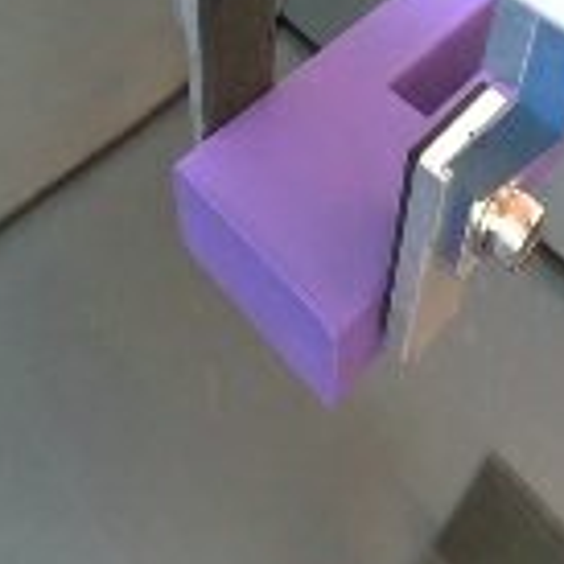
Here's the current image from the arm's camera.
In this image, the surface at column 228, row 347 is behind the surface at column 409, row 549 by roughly 4.7 cm.
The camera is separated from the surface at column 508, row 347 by 33.3 cm.
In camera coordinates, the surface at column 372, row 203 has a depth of 14.5 cm.
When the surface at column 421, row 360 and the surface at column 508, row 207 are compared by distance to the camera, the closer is the surface at column 508, row 207.
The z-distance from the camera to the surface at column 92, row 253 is 35.1 cm.
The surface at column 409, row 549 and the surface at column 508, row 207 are 19.8 cm apart.
